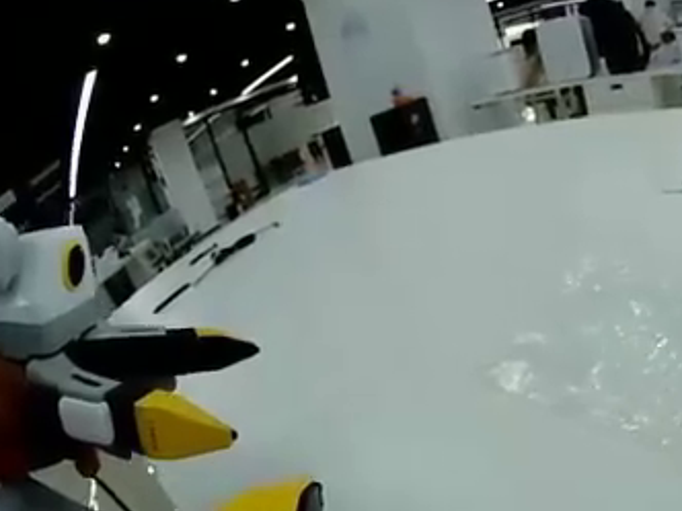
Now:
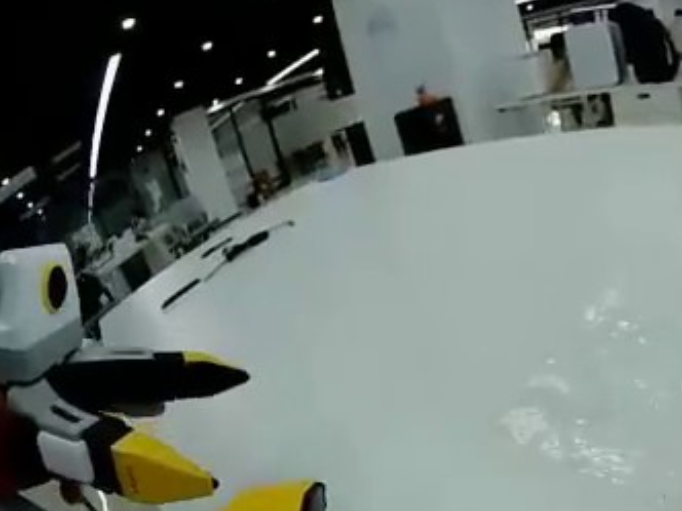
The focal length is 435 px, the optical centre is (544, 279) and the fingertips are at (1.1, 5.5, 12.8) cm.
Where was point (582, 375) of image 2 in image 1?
[561, 332]
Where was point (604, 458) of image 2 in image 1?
[587, 403]
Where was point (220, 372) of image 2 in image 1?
[231, 345]
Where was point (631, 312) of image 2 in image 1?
[606, 277]
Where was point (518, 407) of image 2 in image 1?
[505, 361]
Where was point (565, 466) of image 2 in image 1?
[551, 413]
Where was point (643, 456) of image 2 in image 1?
[624, 401]
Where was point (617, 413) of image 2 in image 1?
[597, 364]
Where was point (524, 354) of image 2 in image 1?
[508, 318]
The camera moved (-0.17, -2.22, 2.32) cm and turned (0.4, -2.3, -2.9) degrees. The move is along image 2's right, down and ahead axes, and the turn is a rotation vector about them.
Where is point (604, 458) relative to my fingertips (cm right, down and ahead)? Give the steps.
In image 1: (587, 403)
Lens distortion: too large to triangulate
Depth by eye ≈ 23.9 cm
Right of the camera ≈ 3.6 cm
Down from the camera ≈ 10.6 cm
Offset = (right, down, depth) − fingertips = (3.6, 10.6, 23.9) − (1.1, 5.5, 12.8) = (2.5, 5.1, 11.1) cm
Between the fingers? no
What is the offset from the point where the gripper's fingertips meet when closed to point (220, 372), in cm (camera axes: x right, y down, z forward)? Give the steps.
In image 1: (231, 345)
Lens distortion: too large to triangulate
Depth by eye ≈ 22.1 cm
Right of the camera ≈ -21.1 cm
Down from the camera ≈ 6.1 cm
Offset = (right, down, depth) − fingertips = (-21.1, 6.1, 22.1) − (1.1, 5.5, 12.8) = (-22.2, 0.6, 9.3) cm
Between the fingers? no
